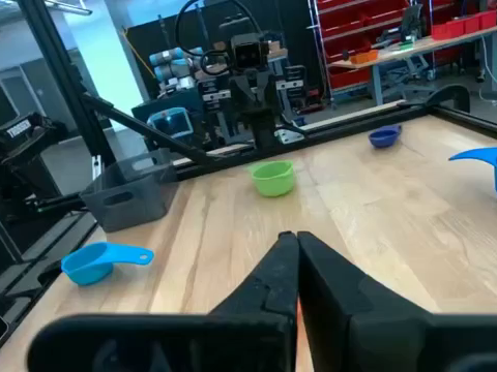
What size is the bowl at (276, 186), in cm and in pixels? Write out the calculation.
Physical size ≈ 5.9 cm
Edges: (253, 181), (293, 176)
Apparent size = √((293 − 253)² + (181 − 176)²) = 40 px
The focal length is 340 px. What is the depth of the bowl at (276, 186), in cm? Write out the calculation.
Depth = focal length × physical size / apparent size = 340 × 5.9 / 40 = 50.2 cm
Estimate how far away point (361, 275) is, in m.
0.07
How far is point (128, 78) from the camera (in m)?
3.73
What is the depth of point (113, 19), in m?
3.48
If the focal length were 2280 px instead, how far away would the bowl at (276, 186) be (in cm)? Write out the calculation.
Depth = focal length × physical size / apparent size = 2280 × 5.9 / 40 = 336.3 cm
